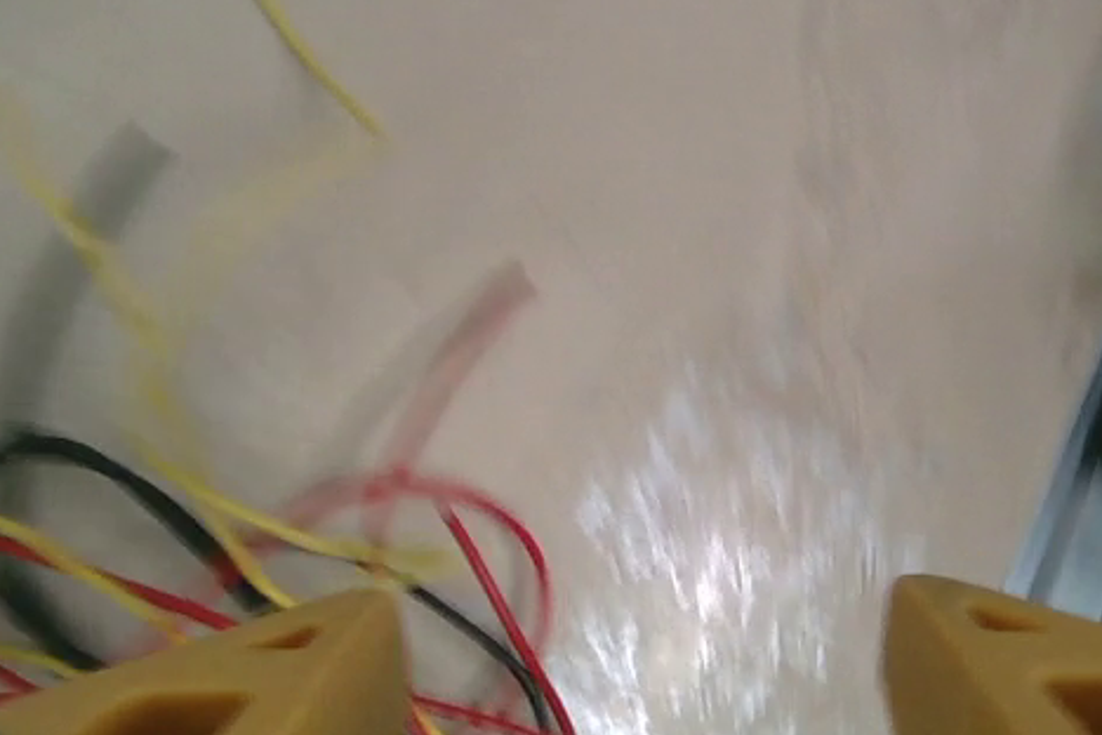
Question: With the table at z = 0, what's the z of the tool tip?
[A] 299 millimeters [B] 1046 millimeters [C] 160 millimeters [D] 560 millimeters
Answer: C

